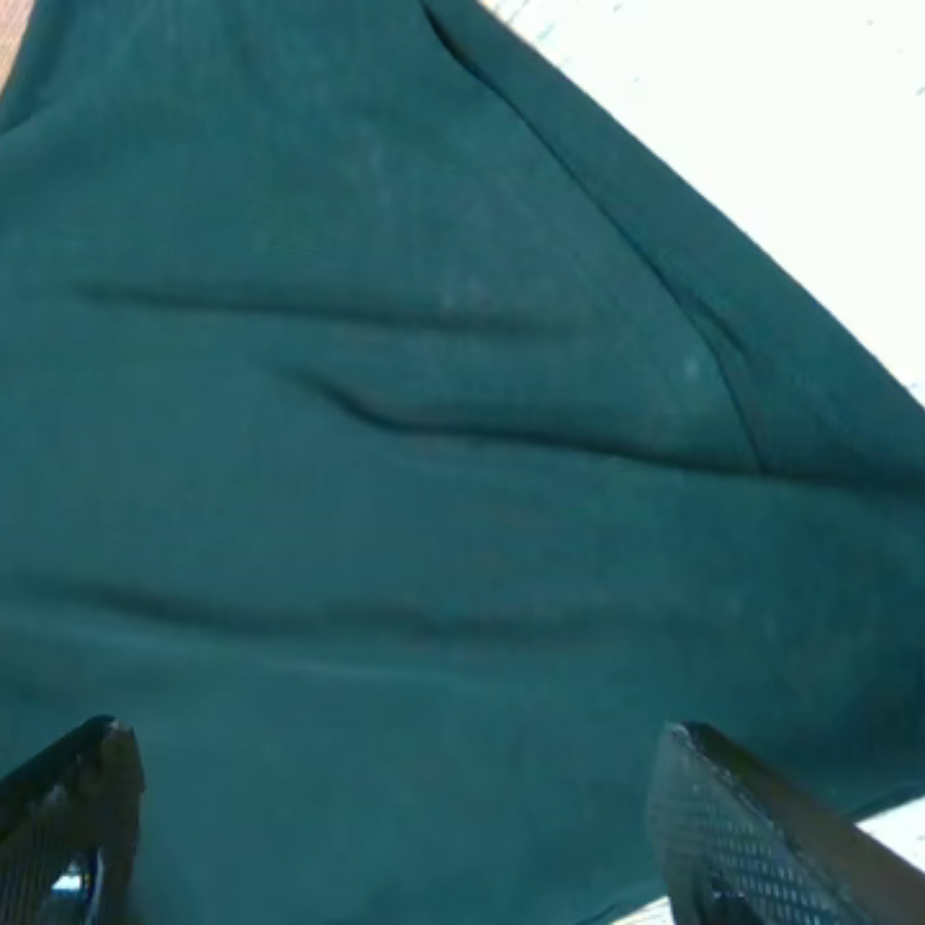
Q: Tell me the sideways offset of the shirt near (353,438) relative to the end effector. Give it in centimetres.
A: Left 1.5 cm
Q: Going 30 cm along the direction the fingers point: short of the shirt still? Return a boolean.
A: False
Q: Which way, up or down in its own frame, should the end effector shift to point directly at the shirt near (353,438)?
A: Down
